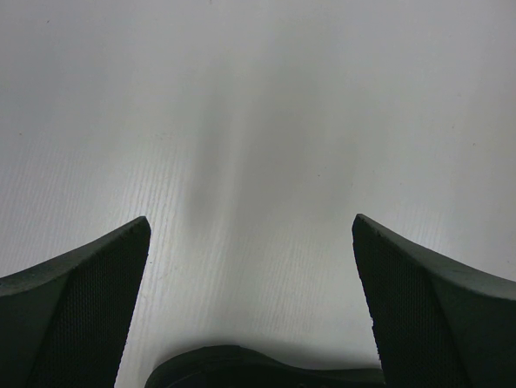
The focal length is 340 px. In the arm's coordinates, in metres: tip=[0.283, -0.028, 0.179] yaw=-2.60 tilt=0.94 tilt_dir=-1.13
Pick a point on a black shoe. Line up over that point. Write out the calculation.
Black shoe: at (218, 366)
Where the gripper would land: (225, 209)
Gap right in the picture ≈ -0.007 m
Gap up in the picture ≈ -0.132 m
Picture right, in the arm's axes = (cos(yaw), sin(yaw)) = (cos(-2.60), sin(-2.60)) = (-0.857, -0.516)
Picture up, in the arm's axes = (-sin(yaw), cos(yaw)) = (0.516, -0.857)
Move = gap right × picture right + gap up × picture up = -0.007 × (-0.857, -0.516) + (-0.132) × (0.516, -0.857) = (-0.062, 0.117) m
Goal = tip + move = (0.283, -0.028) + (-0.062, 0.117) = (0.221, 0.089) m
Distance to move = √((-0.062)² + 0.117²) = 0.132 m
Lined up before the move (within 0.02 m)? 0.132 ≥ 0.02, so no
